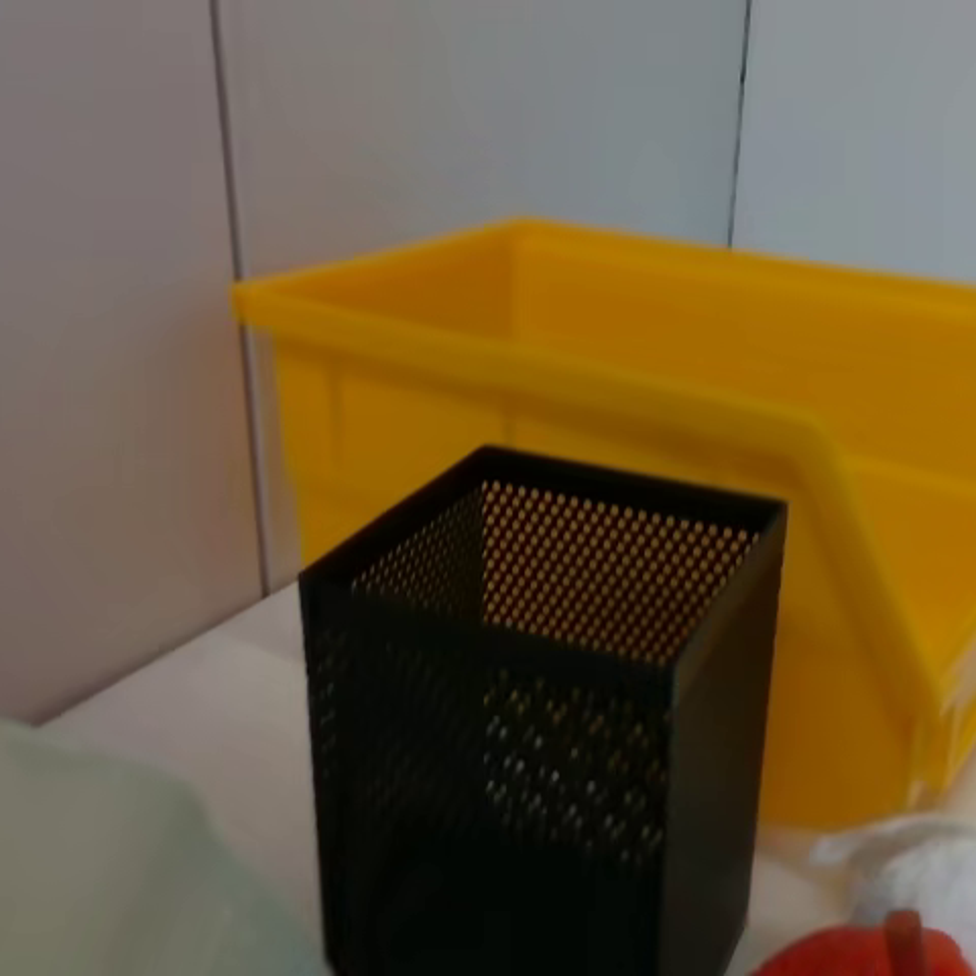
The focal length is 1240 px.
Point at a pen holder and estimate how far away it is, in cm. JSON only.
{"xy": [543, 735], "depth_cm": 21.1}
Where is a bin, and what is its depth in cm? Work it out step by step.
Position in the image: (777, 511)
Edge pixels: (310, 711), (765, 711)
Size in the image = 765 - 310 = 455 px
Physical size ≈ 9.4 cm
Distance = focal length * physical size / size in the image = 1240 * 9.4 / 455 = 25.6 cm
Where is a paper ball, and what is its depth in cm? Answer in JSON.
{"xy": [960, 895], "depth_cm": 25.0}
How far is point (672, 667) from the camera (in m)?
0.196
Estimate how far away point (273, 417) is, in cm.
42.2
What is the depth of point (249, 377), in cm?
40.7
